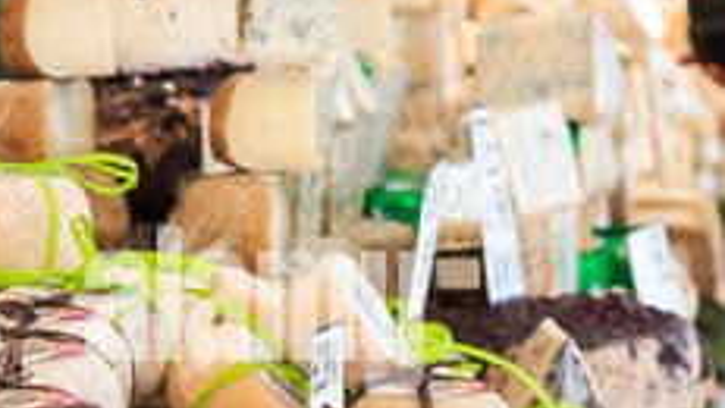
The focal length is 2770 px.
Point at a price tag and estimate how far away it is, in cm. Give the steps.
Position in the image: (497, 214)
Endpoints: (481, 108), (510, 299)
Size in the image = √((510 − 481)² + (299 − 108)²) = 193 px
Physical size ≈ 13.4 cm
Depth = focal length × physical size / size in the image = 2770 × 13.4 / 193 = 192.3 cm
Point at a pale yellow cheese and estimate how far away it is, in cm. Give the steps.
Position in the image: (265, 120)
Endpoints: (211, 123), (315, 120)
Size in the image = √((315 − 211)² + (123 − 120)²) = 104 px
Physical size ≈ 6.9 cm
Depth = focal length × physical size / size in the image = 2770 × 6.9 / 104 = 183.8 cm
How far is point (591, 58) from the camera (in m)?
2.217
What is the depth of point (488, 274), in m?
1.882
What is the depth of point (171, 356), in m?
1.614
